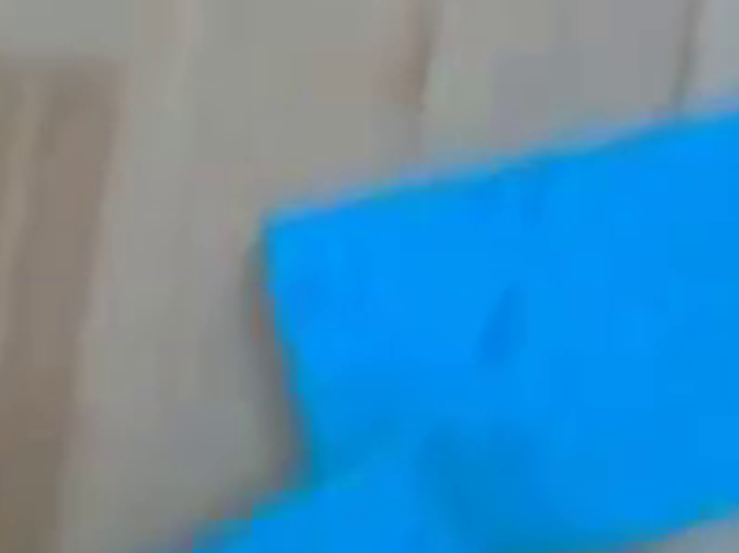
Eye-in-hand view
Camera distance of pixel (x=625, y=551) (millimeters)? 227 mm
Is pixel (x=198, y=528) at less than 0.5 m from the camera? yes
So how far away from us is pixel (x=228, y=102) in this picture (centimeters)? 24.8 cm
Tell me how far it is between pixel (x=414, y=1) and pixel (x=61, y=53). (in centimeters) 7.2 cm
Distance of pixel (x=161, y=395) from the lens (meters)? 0.233 m
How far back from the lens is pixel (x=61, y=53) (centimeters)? 25.0 cm
